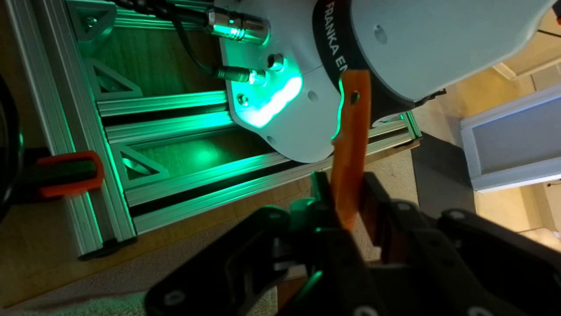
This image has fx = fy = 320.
- point-to-point distance the orange spatula at <352, 131>–the spot at <459, 170>: 2.41 meters.
- larger camera distance the orange spatula at <352, 131> or the spot at <492, 75>: The spot at <492, 75>.
- the spot at <376, 292> z distance from camera: 0.07 meters.
- depth reading for the spot at <127, 236>: 0.24 meters.
- farther item, the spot at <502, 204> vs the spot at <128, 17>: The spot at <502, 204>.
- the spot at <21, 170> distance from lens: 0.19 meters.
- depth reading for the spot at <459, 170>: 2.24 meters.
- the spot at <376, 292> ↔ the spot at <502, 204> distance: 2.98 meters.
